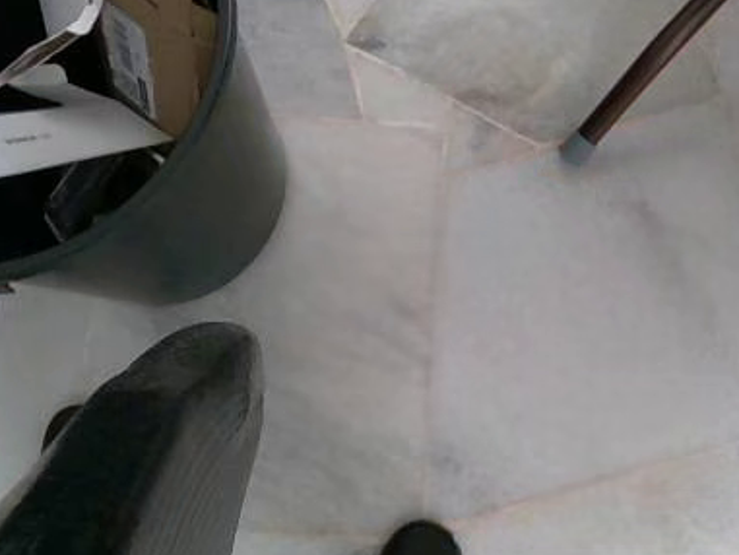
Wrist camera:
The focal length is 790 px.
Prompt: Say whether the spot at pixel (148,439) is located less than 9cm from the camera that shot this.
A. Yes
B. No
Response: A.

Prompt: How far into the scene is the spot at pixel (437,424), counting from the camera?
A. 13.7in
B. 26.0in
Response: B.

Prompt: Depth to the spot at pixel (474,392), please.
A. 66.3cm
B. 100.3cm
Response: A.

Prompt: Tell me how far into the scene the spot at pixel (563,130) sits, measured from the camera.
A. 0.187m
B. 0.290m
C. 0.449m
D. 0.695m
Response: D.

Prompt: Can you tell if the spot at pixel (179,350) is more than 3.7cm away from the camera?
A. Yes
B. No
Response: A.

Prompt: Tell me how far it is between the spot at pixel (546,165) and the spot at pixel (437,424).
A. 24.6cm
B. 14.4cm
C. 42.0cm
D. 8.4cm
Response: A.

